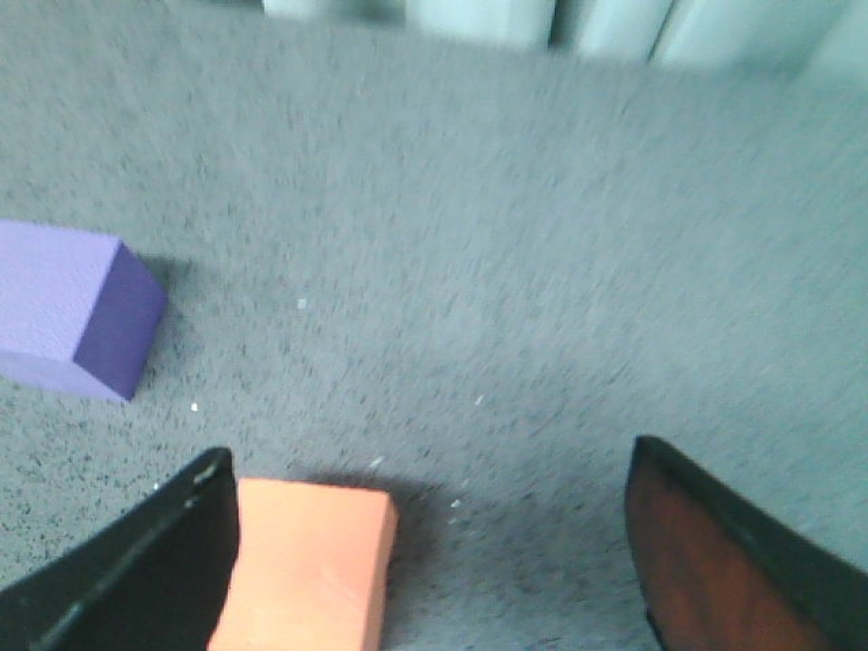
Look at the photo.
1. Which way could the orange cube near x=309, y=562 slide in the image and risk hitting the purple cube near x=68, y=327, right or left?
Left
2. Imagine showing someone this image flipped left-to-right; which object would they see farther left, the purple cube near x=68, y=327 or the orange cube near x=309, y=562?
The orange cube
